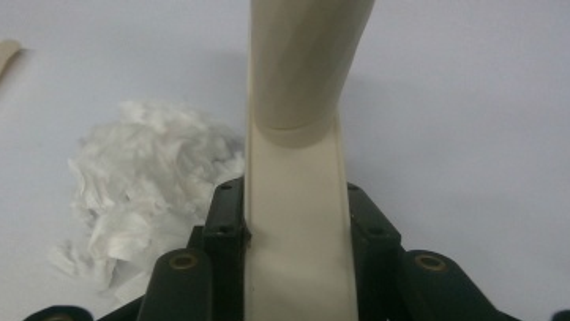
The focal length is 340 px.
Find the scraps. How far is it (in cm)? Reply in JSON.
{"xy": [147, 181], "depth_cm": 14.6}
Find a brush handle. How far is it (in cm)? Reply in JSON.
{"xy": [300, 196], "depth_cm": 9.0}
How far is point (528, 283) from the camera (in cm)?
15.9
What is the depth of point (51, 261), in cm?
17.4
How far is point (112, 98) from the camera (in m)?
0.216
